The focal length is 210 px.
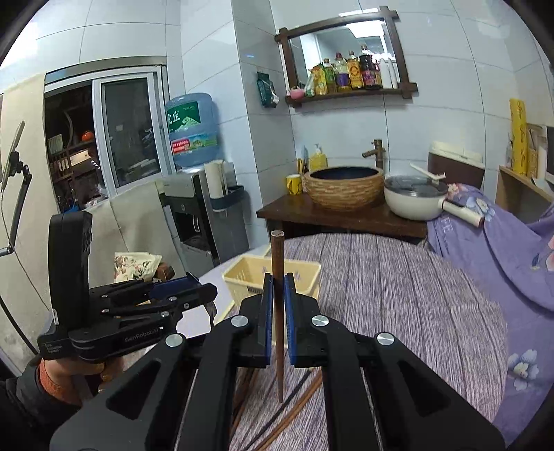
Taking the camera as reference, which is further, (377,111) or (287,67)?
(287,67)

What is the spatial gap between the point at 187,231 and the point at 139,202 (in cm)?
34.0

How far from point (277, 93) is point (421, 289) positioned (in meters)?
1.213

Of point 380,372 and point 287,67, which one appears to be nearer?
point 380,372

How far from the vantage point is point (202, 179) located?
3.145ft

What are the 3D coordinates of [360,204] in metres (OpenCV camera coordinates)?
(0.355, -0.082, 0.850)

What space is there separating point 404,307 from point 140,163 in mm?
1382

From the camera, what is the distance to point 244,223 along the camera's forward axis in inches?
49.95

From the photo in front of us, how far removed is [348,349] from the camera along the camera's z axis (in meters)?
0.063

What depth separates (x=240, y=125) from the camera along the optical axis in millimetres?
998

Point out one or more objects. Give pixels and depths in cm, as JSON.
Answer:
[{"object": "basket", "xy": [242, 274], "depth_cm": 36.8}, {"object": "round table", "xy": [398, 295], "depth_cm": 39.9}]

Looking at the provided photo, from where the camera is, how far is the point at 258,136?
1035 mm

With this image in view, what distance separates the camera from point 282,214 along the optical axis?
100.4 centimetres

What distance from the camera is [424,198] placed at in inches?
24.24

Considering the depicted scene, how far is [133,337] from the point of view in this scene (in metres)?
0.101

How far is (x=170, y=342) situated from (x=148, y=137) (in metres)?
1.366

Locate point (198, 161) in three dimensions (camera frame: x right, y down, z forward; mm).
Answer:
(-403, -321, 1021)

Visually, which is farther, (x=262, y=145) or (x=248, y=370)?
(x=262, y=145)
